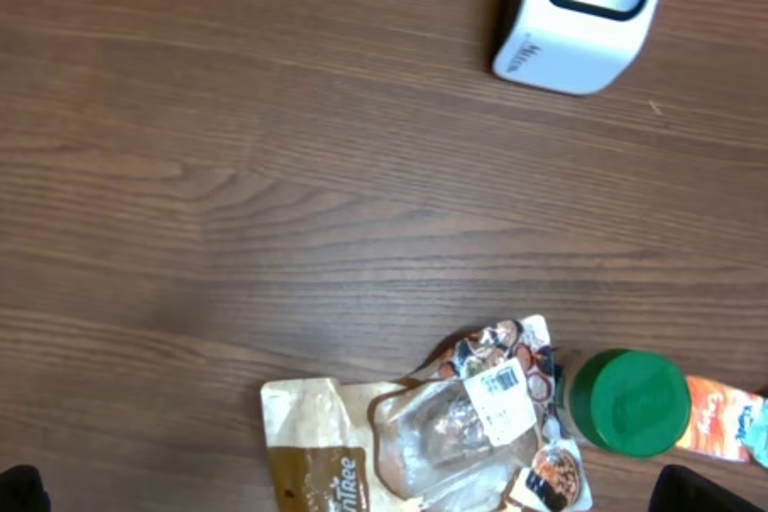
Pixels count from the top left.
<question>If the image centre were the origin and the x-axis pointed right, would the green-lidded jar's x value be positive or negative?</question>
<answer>positive</answer>
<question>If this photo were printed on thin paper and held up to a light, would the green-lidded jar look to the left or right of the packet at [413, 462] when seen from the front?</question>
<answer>right</answer>
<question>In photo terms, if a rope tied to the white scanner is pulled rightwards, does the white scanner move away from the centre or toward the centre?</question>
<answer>away from the centre</answer>
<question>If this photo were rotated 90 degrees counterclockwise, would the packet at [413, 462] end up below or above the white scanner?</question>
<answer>below</answer>
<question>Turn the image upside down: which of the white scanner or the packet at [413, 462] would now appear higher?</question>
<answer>the packet</answer>
